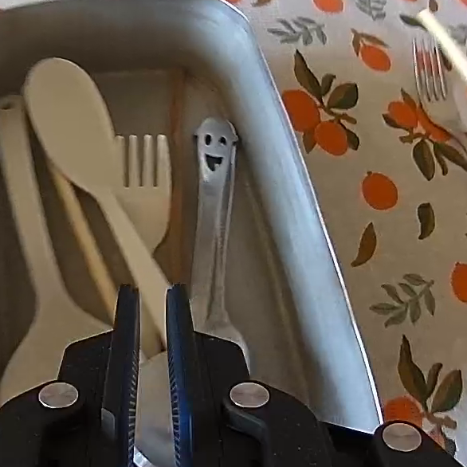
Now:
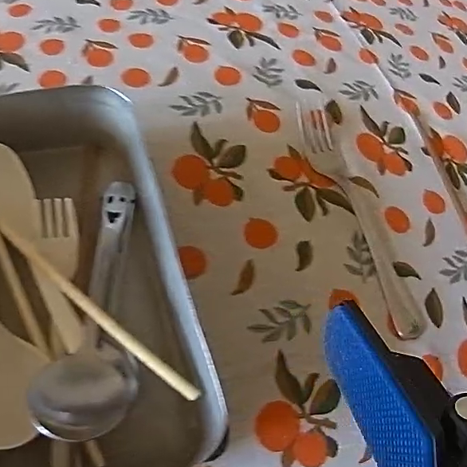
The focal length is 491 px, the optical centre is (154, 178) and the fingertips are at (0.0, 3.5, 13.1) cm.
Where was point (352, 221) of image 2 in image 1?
out of view
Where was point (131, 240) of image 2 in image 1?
[235, 193]
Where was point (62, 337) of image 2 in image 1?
[153, 317]
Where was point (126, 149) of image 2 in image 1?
[230, 74]
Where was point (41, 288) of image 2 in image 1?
[124, 253]
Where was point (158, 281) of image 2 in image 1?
[273, 248]
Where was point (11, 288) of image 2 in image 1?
[85, 253]
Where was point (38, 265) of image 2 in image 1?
[120, 223]
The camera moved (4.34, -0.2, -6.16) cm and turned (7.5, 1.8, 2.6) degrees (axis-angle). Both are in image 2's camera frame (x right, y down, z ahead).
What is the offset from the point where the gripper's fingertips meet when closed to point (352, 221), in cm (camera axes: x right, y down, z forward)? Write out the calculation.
In image 1: out of view, so can't triangulate
Depth by eye ≈ 30.2 cm
Right of the camera ≈ 13.0 cm
Down from the camera ≈ 2.8 cm
From the fingertips = (right, down, depth) - fingertips = (13.0, 2.8, 30.2) - (0.0, 3.5, 13.1) = (13.0, -0.7, 17.1) cm
Between the fingers? no
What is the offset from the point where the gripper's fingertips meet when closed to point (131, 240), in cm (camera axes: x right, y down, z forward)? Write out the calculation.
In image 1: (235, 193)
Lens distortion: small
Without the rotation = (235, 193) rotated by (-7.5, -1.8, -2.6) degrees = (222, 254)
Disparity in x = 222 - 131 = 91 px
Pixels from centre = 222 - 154 = 68 px
Depth = (focal length * move right - pixels from centre * move ahead) / disparity = (491 * 4.34 - 68 * (-6.16)) / 91 = (2130.94 - (-418.88)) / 91 = 2549.82 / 91 = 28.0 cm
Right of the camera = (x - centre x) * depth / focal length = (131 - 154) * 28.0 / 491 = -1.3 cm
Down from the camera = (y - centre y) * depth / focal length = (240 - 178) * 28.0 / 491 = 3.5 cm
From the fingertips = (right, down, depth) - fingertips = (-1.3, 3.5, 28.0) - (0.0, 3.5, 13.1) = (-1.3, 0.0, 14.9) cm
Between the fingers? no
